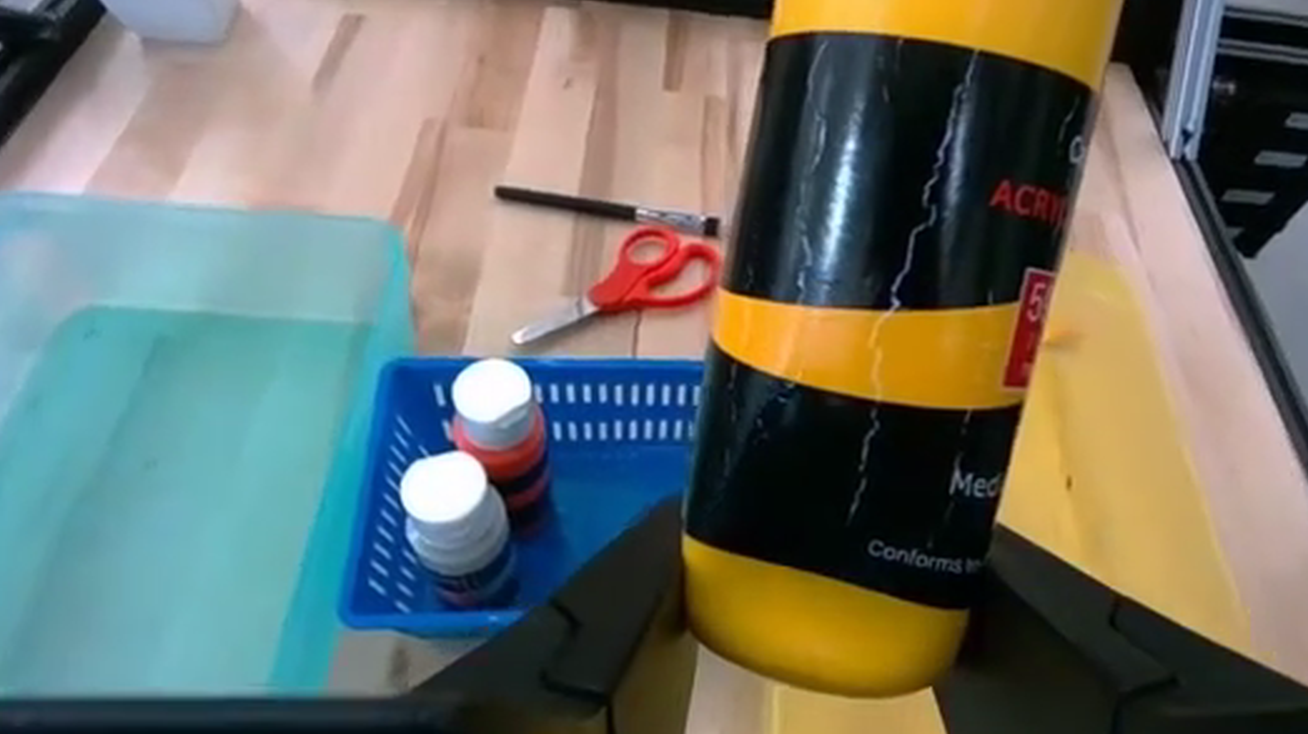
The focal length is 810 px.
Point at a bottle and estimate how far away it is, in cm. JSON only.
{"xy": [943, 21], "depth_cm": 6.8}
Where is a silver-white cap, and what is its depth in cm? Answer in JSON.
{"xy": [492, 389], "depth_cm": 28.5}
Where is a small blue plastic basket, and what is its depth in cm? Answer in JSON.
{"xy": [620, 402], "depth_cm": 36.7}
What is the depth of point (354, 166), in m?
0.475
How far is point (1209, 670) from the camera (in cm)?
6.1
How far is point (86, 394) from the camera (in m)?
0.372
